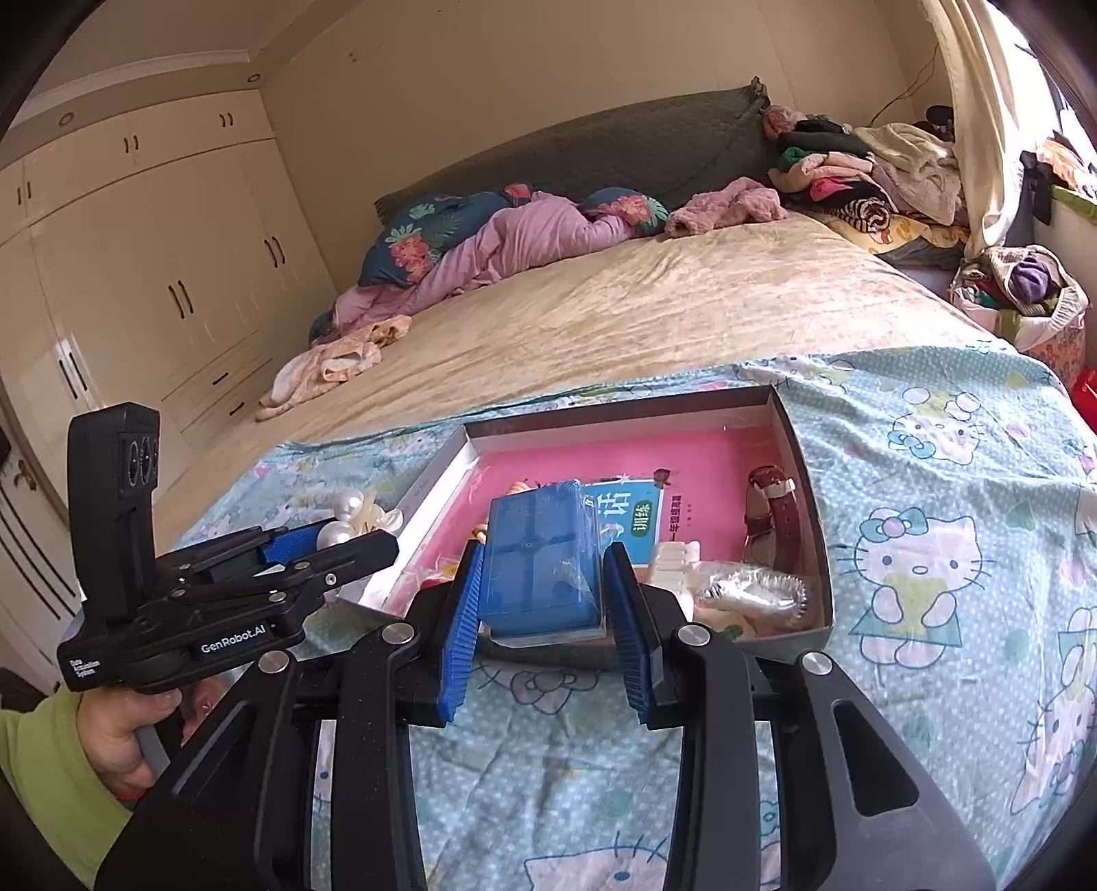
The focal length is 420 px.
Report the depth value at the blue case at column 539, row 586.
The distance between the lens and the blue case at column 539, row 586 is 10.4 centimetres.
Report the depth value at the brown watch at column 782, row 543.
The distance between the lens and the brown watch at column 782, row 543 is 17.6 centimetres.
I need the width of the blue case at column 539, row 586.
In reality, the blue case at column 539, row 586 is 3.1 centimetres wide.
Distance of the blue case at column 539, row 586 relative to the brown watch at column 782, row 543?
A string stretched from the brown watch at column 782, row 543 to the blue case at column 539, row 586 would measure 13.6 centimetres.
